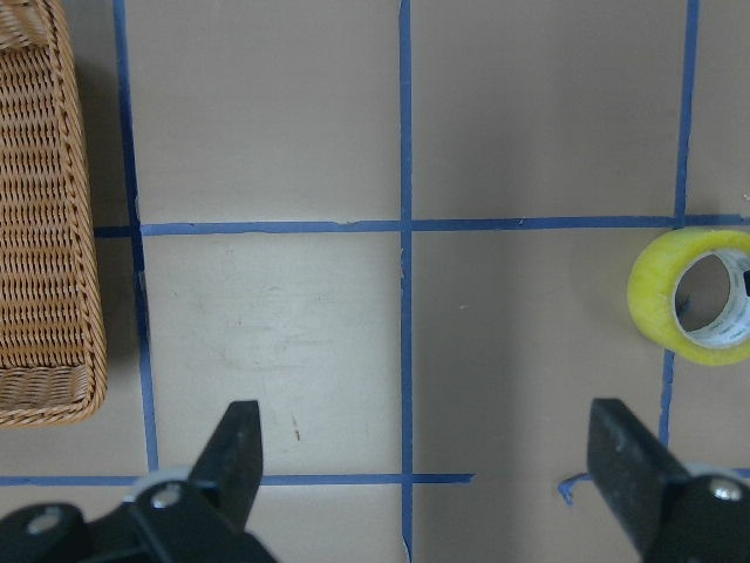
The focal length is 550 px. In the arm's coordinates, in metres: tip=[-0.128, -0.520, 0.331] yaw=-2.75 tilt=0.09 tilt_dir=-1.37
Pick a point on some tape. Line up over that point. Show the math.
Tape: at (720, 343)
Where the gripper would land: (400, 278)
Gap right in the picture ≈ 0.265 m
Gap up in the picture ≈ -0.053 m
Picture right, in the arm's axes = (cos(yaw), sin(yaw)) = (cos(-2.75), sin(-2.75)) = (-0.924, -0.382)
Picture up, in the arm's axes = (-sin(yaw), cos(yaw)) = (0.382, -0.924)
Move = gap right * picture right + gap up * picture up = 0.265 * (-0.924, -0.382) + (-0.053) * (0.382, -0.924) = (-0.265, -0.052) m
New position = tip + move = (-0.128, -0.520) + (-0.265, -0.052) = (-0.393, -0.572) m
Length of the move = sqrt((-0.265)^2 + (-0.052)^2) = 0.270 m
Lined up before moving (within 0.02 m)? 0.270 >= 0.02, so no
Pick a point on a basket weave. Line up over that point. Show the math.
Basket weave: at (53, 368)
Where the gripper would land: (400, 278)
Gap right in the picture ≈ -0.304 m
Gap up in the picture ≈ -0.074 m
Picture right, in the arm's axes = (cos(yaw), sin(yaw)) = (cos(-2.75), sin(-2.75)) = (-0.924, -0.382)
Picture up, in the arm's axes = (-sin(yaw), cos(yaw)) = (0.382, -0.924)
Move = gap right * picture right + gap up * picture up = -0.304 * (-0.924, -0.382) + (-0.074) * (0.382, -0.924) = (0.253, 0.185) m
New position = tip + move = (-0.128, -0.520) + (0.253, 0.185) = (0.125, -0.335) m
Length of the move = sqrt(0.253^2 + 0.185^2) = 0.313 m
Lined up before moving (within 0.02 m)? 0.313 >= 0.02, so no
